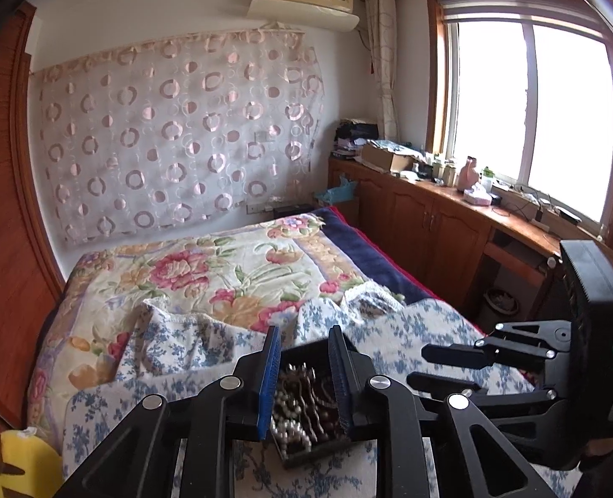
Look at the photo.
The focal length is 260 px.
Give the depth of the spot at column 348, row 467 relative to the camera. A rough figure will do. 0.2 m
The spot at column 107, row 188 is how far from the camera? A rough figure will do. 1.5 m
is the spot at column 372, row 455 nearer to camera compared to the spot at column 432, row 219 yes
Can you tell how far the spot at column 370, row 189 is from the camera? A rough figure will do. 1.8 m
is the spot at column 160, row 185 more distant from the lens than the spot at column 185, row 382 yes
Please give distance of the spot at column 432, row 219 from the spot at column 107, row 188. A rough figure will do. 2.2 m
